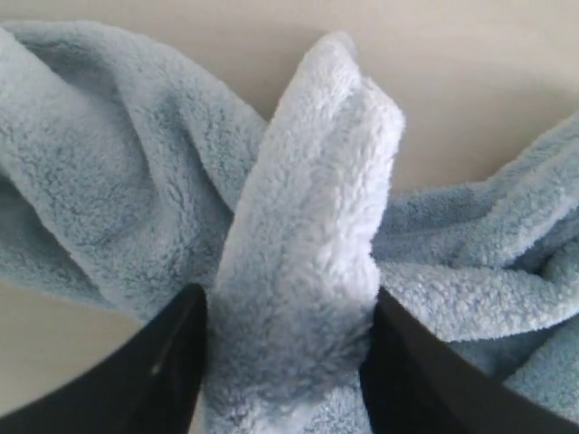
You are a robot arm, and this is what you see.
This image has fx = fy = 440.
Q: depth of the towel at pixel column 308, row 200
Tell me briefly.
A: About 4.1 inches from the camera.
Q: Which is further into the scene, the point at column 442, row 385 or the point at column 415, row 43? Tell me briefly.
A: The point at column 415, row 43 is more distant.
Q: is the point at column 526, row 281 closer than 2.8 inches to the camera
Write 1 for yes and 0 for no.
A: 0
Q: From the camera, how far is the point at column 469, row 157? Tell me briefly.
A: Roughly 7.9 inches.
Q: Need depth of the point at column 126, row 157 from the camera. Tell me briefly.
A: Maybe 6.5 inches.
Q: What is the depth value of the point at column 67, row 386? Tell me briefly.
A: Estimated at 2.7 inches.
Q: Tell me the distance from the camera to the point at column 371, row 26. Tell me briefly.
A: That's 7.3 inches.
